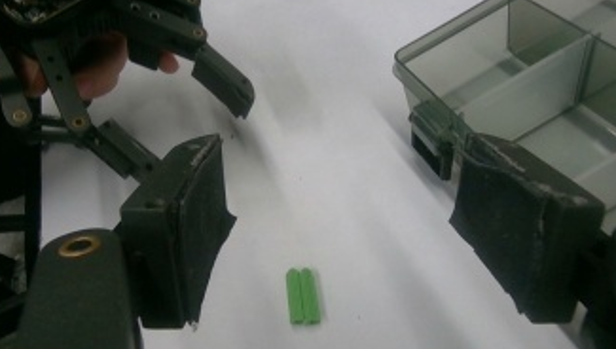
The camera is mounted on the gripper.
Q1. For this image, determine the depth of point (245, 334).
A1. ~19 cm

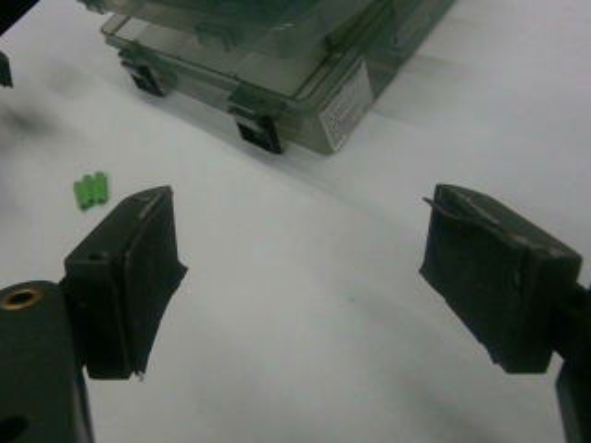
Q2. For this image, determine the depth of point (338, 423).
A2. ~14 cm

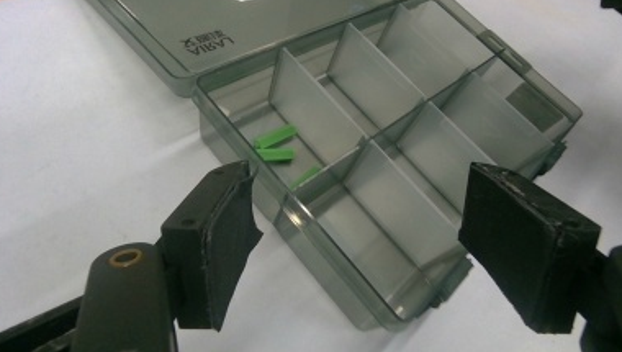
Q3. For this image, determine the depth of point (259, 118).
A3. ~20 cm

